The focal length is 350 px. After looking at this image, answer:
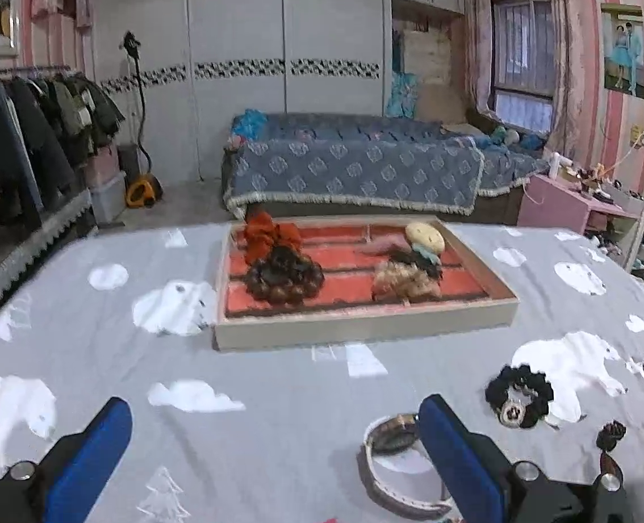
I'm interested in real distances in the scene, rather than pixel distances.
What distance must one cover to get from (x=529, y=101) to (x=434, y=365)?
3570mm

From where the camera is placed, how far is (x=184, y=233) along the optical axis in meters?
0.55

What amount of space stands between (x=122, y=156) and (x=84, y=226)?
104.0 cm

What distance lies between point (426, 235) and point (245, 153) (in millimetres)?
1233

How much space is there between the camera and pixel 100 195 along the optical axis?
2.41 meters

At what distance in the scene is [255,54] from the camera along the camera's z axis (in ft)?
9.93

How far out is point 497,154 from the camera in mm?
1799

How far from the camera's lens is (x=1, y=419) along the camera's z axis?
0.19 meters

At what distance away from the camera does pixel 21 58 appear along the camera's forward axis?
1.50 metres

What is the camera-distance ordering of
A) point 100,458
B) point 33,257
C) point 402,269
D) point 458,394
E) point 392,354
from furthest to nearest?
point 33,257, point 402,269, point 392,354, point 458,394, point 100,458

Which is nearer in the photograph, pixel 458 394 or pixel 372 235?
pixel 458 394

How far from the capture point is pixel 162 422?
0.23 m

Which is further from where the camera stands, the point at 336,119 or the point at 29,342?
the point at 336,119

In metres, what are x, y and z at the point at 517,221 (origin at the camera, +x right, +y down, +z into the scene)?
(1.265, -0.281, 1.992)

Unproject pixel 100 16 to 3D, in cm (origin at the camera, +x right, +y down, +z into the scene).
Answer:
(-210.6, -263.1, 239.2)

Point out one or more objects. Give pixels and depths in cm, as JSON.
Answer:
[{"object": "watch", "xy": [386, 462], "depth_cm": 22.1}]

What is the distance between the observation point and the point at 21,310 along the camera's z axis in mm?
324

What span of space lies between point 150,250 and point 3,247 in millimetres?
1610
